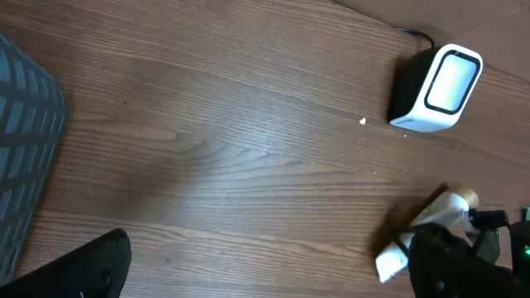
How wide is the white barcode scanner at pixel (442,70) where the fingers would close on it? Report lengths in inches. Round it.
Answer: About 4 inches.
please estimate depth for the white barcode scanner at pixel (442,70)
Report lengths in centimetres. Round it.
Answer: It's roughly 38 centimetres from the lens.
